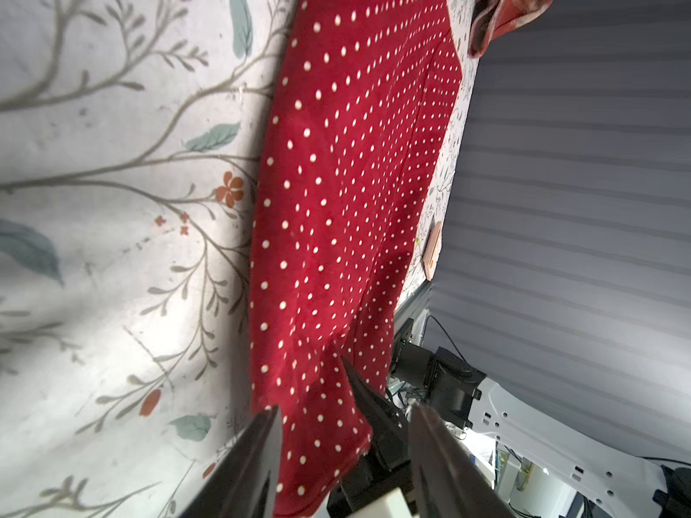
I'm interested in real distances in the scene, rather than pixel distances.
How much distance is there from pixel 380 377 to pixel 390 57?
0.26 m

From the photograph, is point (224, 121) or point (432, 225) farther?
point (432, 225)

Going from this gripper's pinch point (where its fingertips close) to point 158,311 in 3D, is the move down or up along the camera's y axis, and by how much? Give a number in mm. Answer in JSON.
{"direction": "up", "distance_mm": 31}

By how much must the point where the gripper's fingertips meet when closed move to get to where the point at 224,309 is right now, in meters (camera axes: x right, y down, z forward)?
(-0.059, -0.027, 0.050)

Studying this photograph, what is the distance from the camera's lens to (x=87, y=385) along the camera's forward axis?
9.8 centimetres

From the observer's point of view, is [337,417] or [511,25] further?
[511,25]

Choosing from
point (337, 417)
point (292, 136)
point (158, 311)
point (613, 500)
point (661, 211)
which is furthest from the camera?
point (661, 211)

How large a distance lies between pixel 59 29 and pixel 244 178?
0.07 metres

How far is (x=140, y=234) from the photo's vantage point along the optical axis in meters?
0.10

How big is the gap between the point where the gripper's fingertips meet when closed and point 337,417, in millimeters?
102

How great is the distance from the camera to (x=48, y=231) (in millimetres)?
80

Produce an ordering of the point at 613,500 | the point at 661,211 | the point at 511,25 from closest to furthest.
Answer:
1. the point at 613,500
2. the point at 511,25
3. the point at 661,211

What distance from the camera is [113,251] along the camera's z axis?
0.10 meters

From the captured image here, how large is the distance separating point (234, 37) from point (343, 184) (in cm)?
9.9

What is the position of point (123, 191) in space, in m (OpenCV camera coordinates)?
(-0.072, -0.021, 0.094)

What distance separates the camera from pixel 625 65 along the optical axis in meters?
0.55

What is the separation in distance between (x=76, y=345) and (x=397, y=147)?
259mm

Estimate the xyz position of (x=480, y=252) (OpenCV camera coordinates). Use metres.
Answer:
(0.324, -0.015, 0.706)

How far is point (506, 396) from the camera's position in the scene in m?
0.43

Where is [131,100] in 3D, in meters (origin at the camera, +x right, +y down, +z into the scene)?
(-0.067, -0.046, 0.090)

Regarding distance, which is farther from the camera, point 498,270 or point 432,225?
point 498,270

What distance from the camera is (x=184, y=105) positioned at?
104 mm

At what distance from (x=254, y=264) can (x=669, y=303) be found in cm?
80.3

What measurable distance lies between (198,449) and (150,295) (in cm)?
9.1

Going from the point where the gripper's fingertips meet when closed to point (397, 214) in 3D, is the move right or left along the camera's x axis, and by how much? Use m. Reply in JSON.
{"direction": "right", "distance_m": 0.060}

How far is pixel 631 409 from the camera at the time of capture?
2.057ft

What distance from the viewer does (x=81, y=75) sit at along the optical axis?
0.08m
